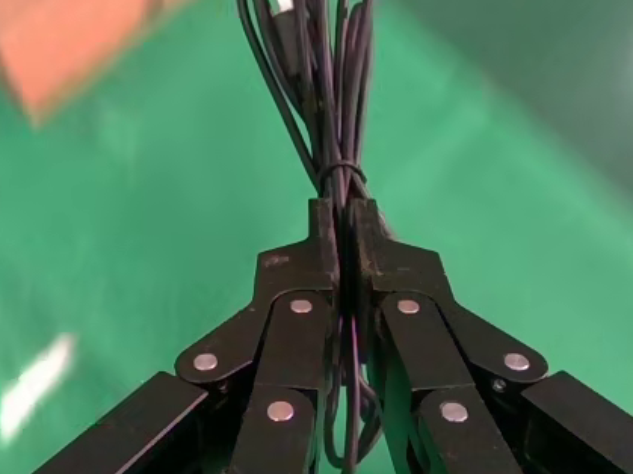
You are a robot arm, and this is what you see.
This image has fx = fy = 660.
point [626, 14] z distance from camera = 0.442 m
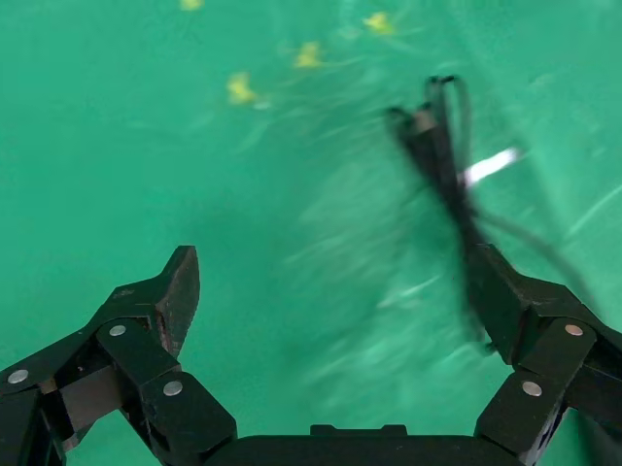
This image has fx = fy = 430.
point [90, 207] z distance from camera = 0.204 m
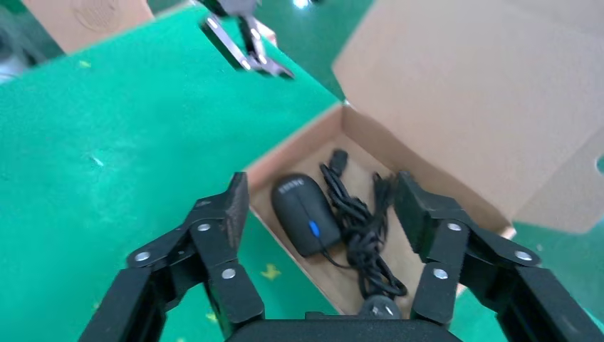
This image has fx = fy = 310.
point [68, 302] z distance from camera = 0.327 m
